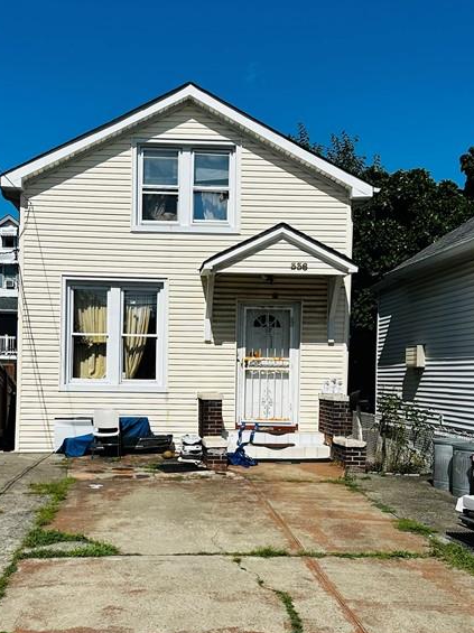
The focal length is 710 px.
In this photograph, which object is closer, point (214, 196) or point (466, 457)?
point (466, 457)

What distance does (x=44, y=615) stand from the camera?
4.76 m

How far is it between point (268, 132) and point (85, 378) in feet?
18.5

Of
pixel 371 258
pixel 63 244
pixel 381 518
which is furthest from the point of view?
pixel 371 258

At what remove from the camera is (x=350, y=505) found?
899 centimetres

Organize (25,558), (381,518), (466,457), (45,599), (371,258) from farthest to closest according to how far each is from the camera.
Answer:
(371,258) > (466,457) > (381,518) > (25,558) > (45,599)

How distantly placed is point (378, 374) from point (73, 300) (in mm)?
10905

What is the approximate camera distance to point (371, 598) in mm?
5425

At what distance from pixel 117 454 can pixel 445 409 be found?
7.15 meters

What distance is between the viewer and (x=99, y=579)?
5617 mm

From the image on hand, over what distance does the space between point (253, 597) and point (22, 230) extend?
9.49 m

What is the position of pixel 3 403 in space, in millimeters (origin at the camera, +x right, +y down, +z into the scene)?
(-5724, 2142, 16825)

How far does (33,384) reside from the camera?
12606 millimetres

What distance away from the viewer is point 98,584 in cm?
550

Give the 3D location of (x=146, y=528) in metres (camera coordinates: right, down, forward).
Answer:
(-0.98, 2.29, 7.38)

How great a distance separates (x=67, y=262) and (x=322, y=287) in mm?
4762

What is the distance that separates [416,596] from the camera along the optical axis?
554cm

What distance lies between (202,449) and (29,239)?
4.99m

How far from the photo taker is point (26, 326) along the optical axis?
12675 mm

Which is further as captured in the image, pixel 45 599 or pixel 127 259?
pixel 127 259

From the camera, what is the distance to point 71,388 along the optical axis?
41.7 ft

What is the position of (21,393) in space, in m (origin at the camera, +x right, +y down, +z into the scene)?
(-3.94, 1.41, 12.58)
